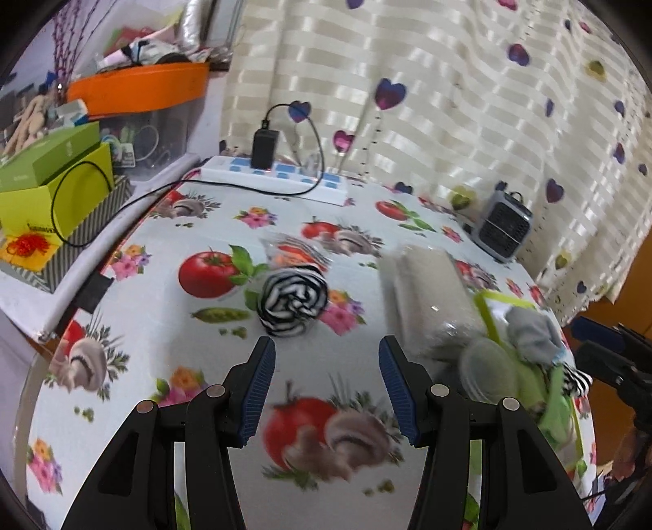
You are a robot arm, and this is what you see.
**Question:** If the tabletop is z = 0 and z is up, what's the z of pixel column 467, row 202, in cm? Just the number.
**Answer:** 4.3

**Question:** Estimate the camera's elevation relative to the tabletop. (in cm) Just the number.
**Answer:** 19.6

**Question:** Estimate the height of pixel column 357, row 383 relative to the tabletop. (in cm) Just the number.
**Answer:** 0.0

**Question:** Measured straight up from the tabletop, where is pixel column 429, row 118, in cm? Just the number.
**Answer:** 19.1

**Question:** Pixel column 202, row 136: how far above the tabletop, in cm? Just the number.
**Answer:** 3.4

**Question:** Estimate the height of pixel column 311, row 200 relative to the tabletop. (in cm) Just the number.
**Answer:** 0.0

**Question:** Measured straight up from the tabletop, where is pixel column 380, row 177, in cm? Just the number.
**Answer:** 2.2

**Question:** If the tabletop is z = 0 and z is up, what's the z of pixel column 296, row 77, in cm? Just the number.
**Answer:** 19.1

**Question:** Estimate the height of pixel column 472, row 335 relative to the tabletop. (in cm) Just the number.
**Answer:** 5.9

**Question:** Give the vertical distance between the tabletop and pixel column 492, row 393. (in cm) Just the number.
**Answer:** 5.9

